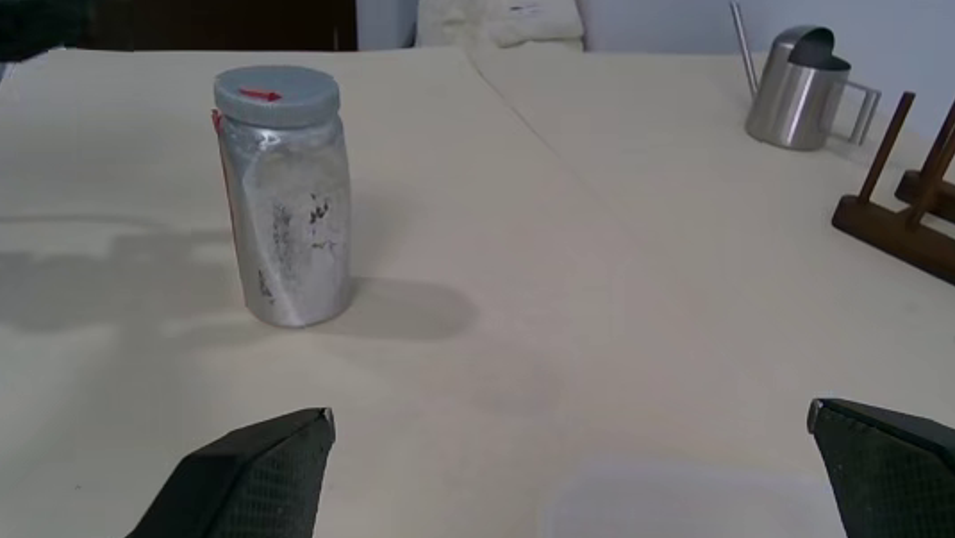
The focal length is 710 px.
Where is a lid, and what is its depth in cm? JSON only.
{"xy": [281, 97], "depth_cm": 28.3}
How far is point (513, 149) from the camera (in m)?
0.536
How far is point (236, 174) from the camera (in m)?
0.288
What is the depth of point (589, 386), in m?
0.329
